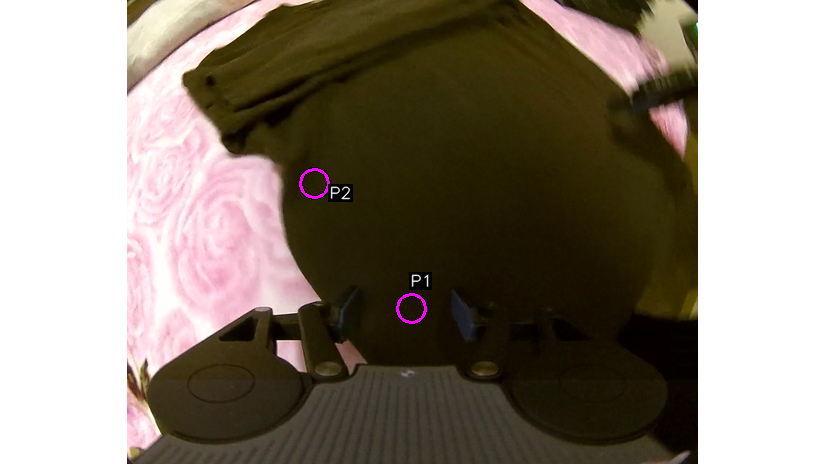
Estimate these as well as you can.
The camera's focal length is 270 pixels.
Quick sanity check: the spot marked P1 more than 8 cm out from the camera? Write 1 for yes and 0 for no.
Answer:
1
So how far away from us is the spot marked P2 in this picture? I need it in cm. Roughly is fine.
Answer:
Roughly 18 cm.
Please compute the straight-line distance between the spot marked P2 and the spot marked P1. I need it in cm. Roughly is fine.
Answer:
Roughly 11 cm.
